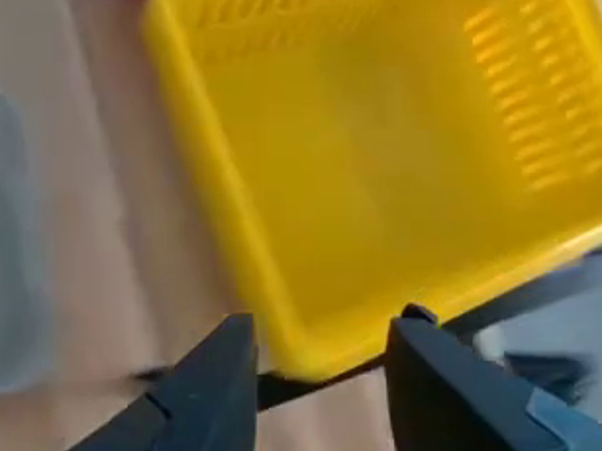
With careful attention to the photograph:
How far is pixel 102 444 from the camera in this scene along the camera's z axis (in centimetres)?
6.1

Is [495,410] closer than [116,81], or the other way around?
[495,410]

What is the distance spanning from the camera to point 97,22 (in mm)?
379

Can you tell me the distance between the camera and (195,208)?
386mm

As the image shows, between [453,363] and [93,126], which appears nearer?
[453,363]

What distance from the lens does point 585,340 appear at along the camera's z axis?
1.501m

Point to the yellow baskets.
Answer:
(410, 110)

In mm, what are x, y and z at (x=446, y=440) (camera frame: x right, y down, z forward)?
(18, 27, 80)

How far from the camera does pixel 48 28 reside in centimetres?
36.6

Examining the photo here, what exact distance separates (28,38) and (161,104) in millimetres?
85

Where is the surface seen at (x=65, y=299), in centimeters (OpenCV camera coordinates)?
(-13.1, 4.1, 34.7)

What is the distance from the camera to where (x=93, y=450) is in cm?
6.0

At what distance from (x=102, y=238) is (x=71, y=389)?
86mm

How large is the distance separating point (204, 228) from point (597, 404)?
4.535ft

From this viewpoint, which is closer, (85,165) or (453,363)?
(453,363)

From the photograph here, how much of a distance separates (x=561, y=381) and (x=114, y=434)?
414mm

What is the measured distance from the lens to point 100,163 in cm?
36.7

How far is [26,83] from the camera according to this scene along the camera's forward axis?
356 mm
